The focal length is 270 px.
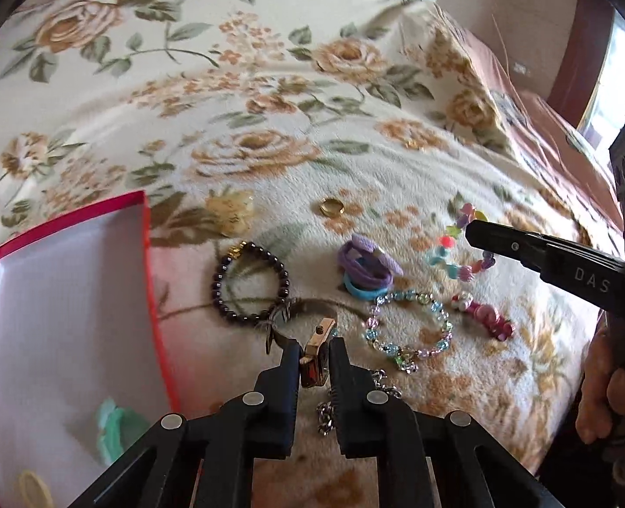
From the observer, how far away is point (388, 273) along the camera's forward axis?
0.628ft

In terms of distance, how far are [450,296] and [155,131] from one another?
0.42 metres

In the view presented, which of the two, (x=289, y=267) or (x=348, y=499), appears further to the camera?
(x=289, y=267)

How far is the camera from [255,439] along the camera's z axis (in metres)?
0.06

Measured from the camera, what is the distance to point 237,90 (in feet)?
1.34

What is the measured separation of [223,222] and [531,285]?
31.0 cm

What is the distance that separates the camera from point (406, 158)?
331 millimetres

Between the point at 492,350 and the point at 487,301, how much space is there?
0.156ft

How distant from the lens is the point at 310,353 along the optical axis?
0.365 ft

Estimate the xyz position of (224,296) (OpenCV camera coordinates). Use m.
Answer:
(-0.063, 0.029, 0.183)

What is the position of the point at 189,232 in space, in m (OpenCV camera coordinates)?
(-0.108, -0.021, 0.221)

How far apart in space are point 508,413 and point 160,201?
13.93 inches

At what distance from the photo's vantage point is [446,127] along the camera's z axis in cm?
52.0

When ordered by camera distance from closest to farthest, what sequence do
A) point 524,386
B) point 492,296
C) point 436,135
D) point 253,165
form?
point 524,386
point 492,296
point 253,165
point 436,135

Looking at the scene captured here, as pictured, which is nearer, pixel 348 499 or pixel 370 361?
pixel 348 499

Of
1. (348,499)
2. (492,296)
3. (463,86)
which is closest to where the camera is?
(348,499)

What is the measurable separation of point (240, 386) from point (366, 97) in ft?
1.85

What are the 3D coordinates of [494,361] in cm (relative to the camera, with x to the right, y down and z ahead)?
(13.6, 7.6, 15.5)

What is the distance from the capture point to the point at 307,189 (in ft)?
0.87

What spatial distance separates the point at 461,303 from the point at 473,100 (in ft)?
1.96

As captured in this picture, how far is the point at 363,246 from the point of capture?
201mm

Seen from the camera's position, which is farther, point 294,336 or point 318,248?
point 318,248

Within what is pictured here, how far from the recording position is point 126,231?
203 mm
